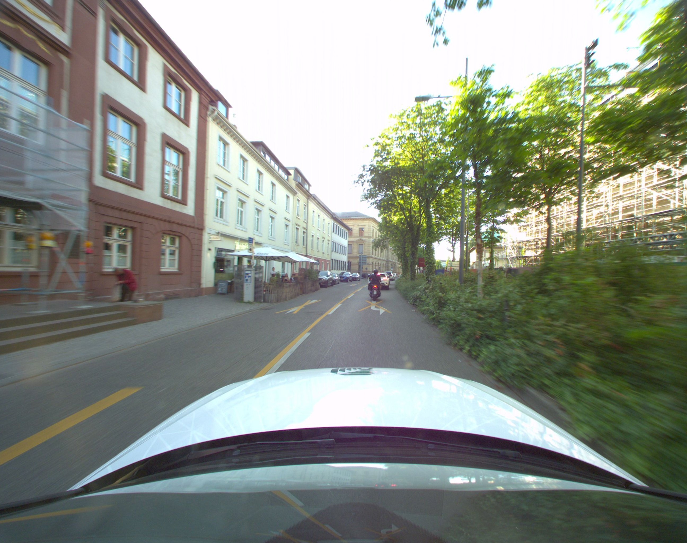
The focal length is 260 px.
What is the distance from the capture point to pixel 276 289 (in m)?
13.5

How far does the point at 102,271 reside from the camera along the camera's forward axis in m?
8.85

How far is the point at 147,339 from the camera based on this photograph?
19.5 ft

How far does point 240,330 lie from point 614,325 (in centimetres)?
749

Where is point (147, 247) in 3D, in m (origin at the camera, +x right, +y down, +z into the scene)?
(-8.24, -0.91, 10.56)

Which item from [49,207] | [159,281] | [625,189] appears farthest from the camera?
[625,189]

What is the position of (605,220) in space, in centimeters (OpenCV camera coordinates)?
(2455, -469, 2453)

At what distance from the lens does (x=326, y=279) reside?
25117mm

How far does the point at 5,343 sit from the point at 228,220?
12643 millimetres

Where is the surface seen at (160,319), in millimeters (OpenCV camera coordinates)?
(-5719, 1497, 7828)

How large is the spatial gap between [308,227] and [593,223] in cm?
3089

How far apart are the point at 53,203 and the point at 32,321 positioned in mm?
2565

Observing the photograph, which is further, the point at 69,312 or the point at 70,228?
the point at 70,228

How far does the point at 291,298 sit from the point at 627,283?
1372 centimetres

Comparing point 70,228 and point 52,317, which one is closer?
point 52,317

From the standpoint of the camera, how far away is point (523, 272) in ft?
24.3

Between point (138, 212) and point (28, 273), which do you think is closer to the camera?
point (28, 273)

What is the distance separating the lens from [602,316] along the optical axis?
14.3ft

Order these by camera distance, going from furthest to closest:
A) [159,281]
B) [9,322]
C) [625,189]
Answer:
[625,189] > [159,281] > [9,322]

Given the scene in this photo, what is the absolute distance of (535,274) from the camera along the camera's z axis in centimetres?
651

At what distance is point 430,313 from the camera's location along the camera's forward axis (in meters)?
7.71

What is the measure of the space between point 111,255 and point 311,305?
777cm

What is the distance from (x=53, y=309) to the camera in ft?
20.0
